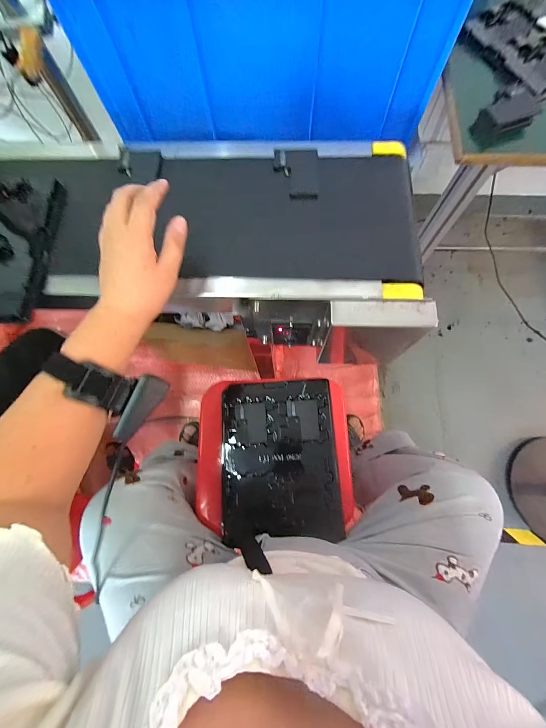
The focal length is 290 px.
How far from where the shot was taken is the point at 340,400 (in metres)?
0.597

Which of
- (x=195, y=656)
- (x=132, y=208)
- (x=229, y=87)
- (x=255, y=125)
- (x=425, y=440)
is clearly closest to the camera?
(x=195, y=656)

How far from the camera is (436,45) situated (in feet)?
1.357

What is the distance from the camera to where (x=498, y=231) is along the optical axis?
51.34 inches

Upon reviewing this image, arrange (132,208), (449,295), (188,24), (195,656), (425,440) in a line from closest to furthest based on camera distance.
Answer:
1. (195,656)
2. (132,208)
3. (188,24)
4. (425,440)
5. (449,295)

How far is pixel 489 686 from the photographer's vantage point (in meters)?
0.169

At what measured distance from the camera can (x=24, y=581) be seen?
0.562 ft

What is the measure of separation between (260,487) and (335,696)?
391mm

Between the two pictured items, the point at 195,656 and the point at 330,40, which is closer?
the point at 195,656

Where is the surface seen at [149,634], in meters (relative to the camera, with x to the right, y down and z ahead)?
(-0.072, 0.159, 0.169)

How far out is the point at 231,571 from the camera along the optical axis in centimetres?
21.4

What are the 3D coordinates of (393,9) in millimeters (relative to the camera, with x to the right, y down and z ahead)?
(159, -467, 381)

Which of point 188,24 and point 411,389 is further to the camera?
point 411,389

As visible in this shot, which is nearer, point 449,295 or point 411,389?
point 411,389

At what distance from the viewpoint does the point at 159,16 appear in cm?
41.6

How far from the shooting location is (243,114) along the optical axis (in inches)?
20.58

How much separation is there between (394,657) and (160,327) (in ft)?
3.285

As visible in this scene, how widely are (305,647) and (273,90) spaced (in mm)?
702

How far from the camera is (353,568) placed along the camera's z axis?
37.1cm

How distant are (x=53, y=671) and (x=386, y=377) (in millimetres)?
1106

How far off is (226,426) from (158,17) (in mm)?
645

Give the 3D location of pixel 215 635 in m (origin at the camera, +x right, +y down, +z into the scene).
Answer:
(-0.034, 0.158, 0.167)

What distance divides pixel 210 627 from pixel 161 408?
0.960m
